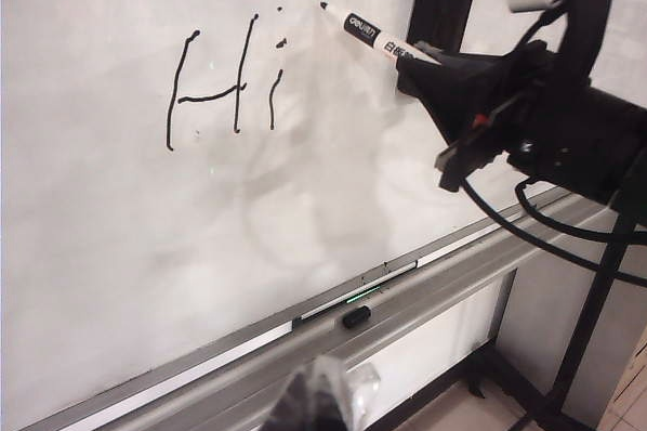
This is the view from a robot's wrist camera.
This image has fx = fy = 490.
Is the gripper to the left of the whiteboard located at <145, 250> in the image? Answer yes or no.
No
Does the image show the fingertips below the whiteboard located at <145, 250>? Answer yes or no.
Yes
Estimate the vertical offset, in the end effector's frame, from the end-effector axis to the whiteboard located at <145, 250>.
Down: 134 millimetres
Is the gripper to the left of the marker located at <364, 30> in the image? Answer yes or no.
Yes
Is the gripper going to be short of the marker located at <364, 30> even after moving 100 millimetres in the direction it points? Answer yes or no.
Yes
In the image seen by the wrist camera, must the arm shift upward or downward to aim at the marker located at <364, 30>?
Up
